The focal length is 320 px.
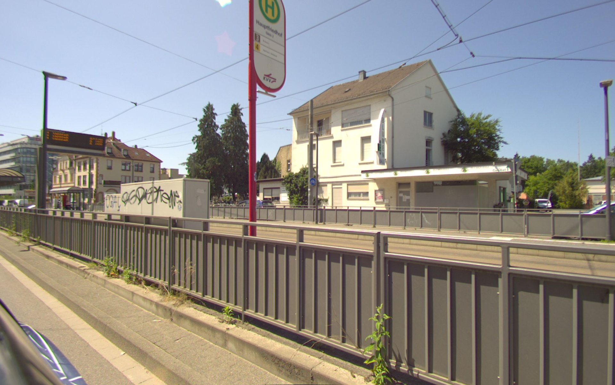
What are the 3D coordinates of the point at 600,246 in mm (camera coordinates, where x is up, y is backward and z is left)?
(-1333, -7934, -7382)

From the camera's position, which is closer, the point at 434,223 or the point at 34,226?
the point at 34,226

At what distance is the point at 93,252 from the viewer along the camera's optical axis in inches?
224

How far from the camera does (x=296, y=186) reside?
3152cm

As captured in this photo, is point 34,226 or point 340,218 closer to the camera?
point 34,226

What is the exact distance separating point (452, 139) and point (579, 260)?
23.8 metres

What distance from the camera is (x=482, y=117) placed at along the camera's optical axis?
1198 inches

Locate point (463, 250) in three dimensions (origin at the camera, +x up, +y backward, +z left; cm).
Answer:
(-169, -946, -476)

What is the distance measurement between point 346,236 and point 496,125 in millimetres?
24504

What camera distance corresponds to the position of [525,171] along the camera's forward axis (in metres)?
23.8

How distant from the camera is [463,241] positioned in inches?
377

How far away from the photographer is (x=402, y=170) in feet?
75.0

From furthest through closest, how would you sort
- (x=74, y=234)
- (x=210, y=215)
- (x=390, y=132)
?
(x=390, y=132), (x=74, y=234), (x=210, y=215)

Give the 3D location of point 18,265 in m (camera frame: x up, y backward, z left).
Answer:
(-1.50, -6.64, 5.91)

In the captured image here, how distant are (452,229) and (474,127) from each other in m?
20.8

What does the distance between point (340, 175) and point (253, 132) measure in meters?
25.9

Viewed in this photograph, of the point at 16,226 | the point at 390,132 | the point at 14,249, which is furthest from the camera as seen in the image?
the point at 390,132

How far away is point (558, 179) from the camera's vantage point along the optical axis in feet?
197

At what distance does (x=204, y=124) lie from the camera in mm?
48540

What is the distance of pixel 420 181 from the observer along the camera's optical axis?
2424cm

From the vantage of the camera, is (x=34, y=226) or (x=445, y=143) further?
(x=445, y=143)

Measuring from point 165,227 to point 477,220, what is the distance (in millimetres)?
11309

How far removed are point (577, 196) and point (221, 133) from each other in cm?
6249
